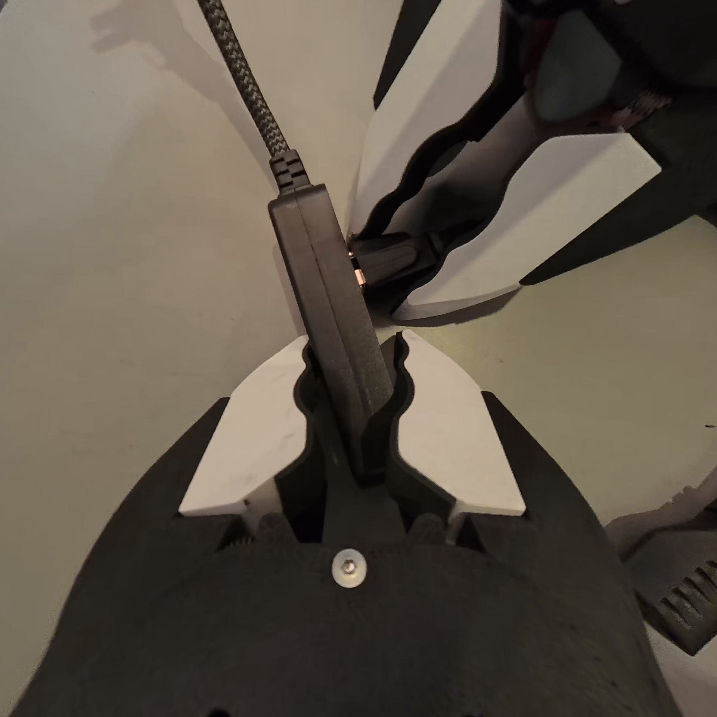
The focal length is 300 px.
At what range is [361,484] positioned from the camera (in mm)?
113

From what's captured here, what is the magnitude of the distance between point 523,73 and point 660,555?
0.186m

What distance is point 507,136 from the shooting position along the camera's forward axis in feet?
0.503

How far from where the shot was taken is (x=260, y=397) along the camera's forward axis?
0.301 feet

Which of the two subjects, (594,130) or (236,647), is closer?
(236,647)

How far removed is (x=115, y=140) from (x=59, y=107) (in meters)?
0.036

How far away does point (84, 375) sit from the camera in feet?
0.481

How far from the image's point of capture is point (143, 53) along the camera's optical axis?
159 millimetres

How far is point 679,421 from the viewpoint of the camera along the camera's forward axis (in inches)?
5.60

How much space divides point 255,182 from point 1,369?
0.155 metres

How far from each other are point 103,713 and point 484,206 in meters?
0.191

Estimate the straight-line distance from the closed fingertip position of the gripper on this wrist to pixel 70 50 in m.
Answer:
0.218

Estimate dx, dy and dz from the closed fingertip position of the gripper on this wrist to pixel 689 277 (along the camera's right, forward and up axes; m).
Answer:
(0.163, 0.003, 0.031)

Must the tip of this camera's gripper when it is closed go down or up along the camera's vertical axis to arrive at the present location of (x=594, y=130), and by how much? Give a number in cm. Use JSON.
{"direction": "up", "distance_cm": 5.1}

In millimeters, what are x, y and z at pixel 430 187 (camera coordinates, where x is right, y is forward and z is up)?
(37, 152, 86)

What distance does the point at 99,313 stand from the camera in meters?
0.149

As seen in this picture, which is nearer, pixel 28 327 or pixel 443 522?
pixel 443 522

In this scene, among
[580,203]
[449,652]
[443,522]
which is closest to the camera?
[449,652]

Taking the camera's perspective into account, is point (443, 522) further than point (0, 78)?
No

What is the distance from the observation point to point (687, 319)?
146 mm

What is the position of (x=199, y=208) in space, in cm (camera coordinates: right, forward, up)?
(-8.1, 15.3, 7.6)

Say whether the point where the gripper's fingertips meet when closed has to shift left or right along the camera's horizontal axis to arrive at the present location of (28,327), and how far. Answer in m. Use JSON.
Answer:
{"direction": "left", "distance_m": 0.162}

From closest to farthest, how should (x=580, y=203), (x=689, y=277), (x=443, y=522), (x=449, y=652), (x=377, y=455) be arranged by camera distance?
(x=449, y=652) < (x=443, y=522) < (x=580, y=203) < (x=377, y=455) < (x=689, y=277)

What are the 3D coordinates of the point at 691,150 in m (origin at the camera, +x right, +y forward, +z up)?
(0.077, 0.070, 0.048)

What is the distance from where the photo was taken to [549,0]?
0.071 metres

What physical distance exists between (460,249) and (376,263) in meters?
0.032

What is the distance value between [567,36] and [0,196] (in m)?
0.251
